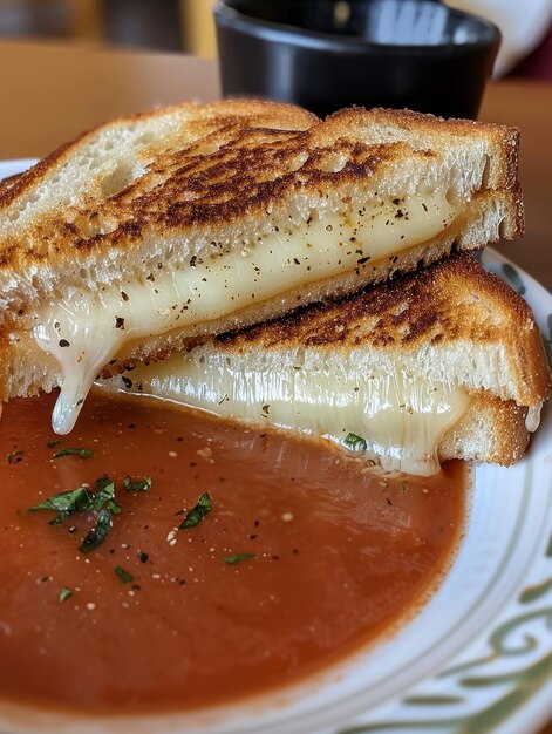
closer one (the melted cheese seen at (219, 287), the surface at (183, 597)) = The surface at (183, 597).
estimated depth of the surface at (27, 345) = 27.0 cm.
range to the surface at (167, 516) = 24.8 cm.
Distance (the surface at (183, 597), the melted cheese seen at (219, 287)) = 7.6 cm.
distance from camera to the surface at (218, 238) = 26.9 cm.
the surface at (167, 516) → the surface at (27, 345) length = 5.5 cm.
